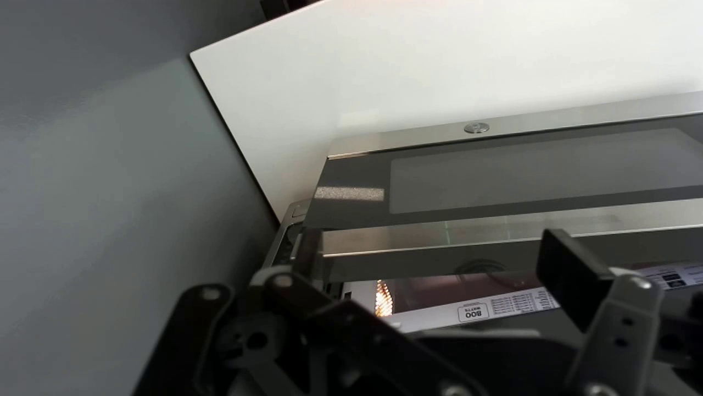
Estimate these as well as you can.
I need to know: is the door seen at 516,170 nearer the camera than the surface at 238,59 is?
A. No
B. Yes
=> B
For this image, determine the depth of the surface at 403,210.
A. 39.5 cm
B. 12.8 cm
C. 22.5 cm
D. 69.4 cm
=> A
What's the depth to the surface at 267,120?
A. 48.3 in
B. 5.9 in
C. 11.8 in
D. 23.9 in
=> D
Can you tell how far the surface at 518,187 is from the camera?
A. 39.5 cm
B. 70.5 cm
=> A
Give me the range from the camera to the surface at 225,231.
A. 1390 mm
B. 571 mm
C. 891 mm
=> B
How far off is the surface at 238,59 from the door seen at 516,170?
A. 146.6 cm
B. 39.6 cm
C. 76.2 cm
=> B
